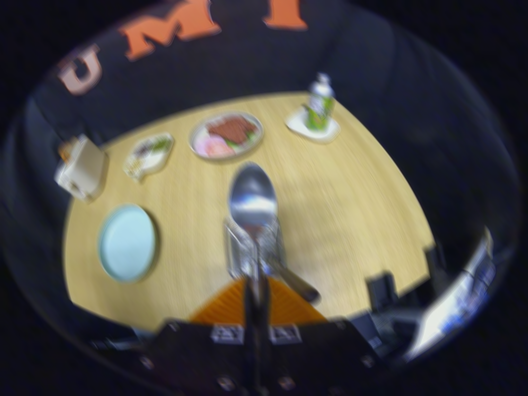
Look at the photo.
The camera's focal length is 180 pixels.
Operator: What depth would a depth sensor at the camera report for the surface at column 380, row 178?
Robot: About 36.5 centimetres
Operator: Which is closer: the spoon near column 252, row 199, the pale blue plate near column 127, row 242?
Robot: The spoon
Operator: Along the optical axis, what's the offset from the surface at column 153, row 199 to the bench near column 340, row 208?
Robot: About -6.3 centimetres
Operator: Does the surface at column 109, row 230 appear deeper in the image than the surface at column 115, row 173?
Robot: Nope
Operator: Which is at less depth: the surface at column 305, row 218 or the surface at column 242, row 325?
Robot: The surface at column 242, row 325
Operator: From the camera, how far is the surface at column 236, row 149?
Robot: About 44.5 centimetres
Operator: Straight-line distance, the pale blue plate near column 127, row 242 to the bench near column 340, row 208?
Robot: About 49.8 centimetres
